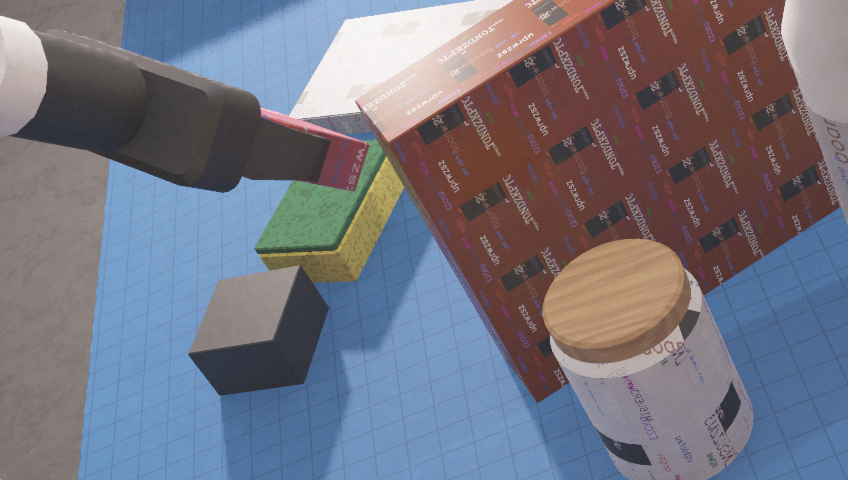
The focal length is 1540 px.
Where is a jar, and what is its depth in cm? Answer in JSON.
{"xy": [648, 362], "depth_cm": 73.3}
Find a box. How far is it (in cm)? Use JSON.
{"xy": [259, 331], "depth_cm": 97.0}
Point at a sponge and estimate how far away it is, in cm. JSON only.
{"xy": [332, 223], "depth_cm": 103.2}
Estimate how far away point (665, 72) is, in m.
0.80
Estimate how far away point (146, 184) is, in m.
1.25
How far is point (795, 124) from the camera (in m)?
0.85
